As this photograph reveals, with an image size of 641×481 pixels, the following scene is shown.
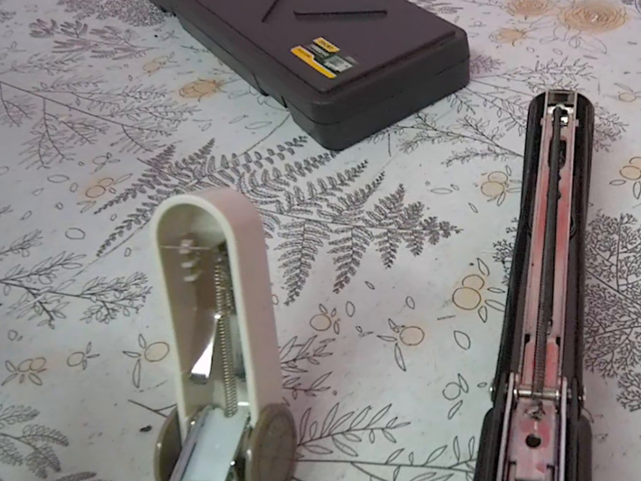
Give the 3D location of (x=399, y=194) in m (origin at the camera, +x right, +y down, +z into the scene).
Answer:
(0.035, -0.018, 0.259)

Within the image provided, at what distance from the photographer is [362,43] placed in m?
0.303

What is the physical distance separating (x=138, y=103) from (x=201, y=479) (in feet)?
0.797

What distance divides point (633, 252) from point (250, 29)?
0.750ft

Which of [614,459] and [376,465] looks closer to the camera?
[614,459]

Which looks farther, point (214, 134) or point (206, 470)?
point (214, 134)

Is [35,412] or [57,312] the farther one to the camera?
[57,312]

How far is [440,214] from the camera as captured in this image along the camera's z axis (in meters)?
0.243

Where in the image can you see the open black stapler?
[548, 293]

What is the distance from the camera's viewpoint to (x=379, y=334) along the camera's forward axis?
0.207 m

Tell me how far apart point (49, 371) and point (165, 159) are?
0.114 m

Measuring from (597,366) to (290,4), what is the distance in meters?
0.262

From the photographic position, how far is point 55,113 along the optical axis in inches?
14.64

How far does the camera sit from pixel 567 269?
0.165 meters

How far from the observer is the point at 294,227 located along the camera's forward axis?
0.852 ft

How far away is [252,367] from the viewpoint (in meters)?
0.162

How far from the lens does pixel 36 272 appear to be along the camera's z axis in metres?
0.277

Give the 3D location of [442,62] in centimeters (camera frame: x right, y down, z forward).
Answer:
(6.1, -8.2, 29.4)
